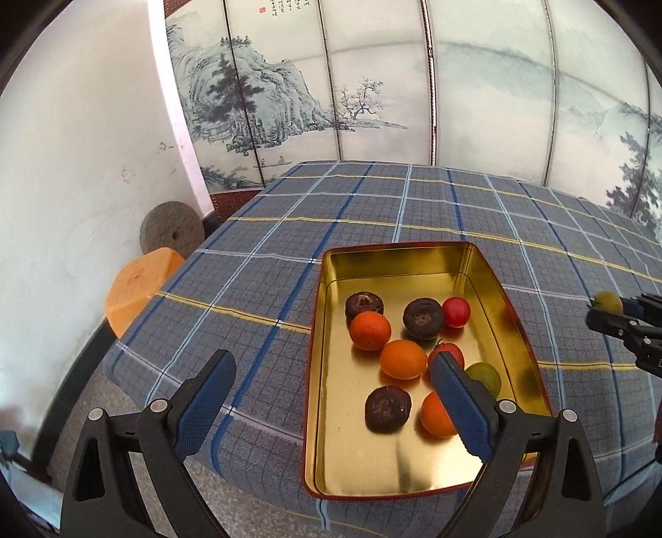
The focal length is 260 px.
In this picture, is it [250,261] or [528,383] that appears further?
[250,261]

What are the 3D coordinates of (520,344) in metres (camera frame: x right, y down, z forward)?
(0.159, 0.054, 0.167)

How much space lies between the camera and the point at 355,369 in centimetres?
22.1

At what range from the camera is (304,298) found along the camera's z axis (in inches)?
11.66

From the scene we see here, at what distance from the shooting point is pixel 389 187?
0.508 meters

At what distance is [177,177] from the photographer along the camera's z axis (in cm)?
138.1

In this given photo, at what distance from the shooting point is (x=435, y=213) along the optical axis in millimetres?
407

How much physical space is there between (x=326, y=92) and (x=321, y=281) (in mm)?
1127

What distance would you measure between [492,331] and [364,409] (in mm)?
154

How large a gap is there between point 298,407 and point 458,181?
0.564 m

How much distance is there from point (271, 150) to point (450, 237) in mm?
1222

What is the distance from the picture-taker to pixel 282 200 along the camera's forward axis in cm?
51.6

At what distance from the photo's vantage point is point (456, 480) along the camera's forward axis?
0.131 meters

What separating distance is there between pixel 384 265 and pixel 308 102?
3.688 feet

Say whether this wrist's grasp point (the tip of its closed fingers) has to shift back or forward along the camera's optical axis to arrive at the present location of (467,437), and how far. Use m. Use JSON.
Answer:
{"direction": "back", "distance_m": 0.064}

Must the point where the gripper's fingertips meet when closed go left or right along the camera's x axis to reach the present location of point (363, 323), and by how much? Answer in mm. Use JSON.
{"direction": "right", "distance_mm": 27}

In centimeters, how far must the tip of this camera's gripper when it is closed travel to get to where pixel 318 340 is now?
8.9

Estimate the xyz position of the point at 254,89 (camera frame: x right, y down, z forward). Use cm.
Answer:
(-40.1, -98.9, 99.9)

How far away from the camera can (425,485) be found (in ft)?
0.442

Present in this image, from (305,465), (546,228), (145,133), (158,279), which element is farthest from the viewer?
(145,133)

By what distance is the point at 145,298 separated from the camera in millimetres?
598

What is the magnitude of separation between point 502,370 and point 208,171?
5.876 feet

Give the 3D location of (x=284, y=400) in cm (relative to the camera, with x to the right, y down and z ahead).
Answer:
(-4.2, 10.7, 20.5)

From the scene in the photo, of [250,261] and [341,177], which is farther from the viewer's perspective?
[341,177]

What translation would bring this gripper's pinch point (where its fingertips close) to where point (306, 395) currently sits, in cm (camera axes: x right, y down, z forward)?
(-1.7, 4.3, 2.8)

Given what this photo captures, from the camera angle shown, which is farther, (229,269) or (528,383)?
(229,269)

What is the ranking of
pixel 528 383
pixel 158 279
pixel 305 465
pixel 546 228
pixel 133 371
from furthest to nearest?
pixel 158 279, pixel 546 228, pixel 133 371, pixel 528 383, pixel 305 465
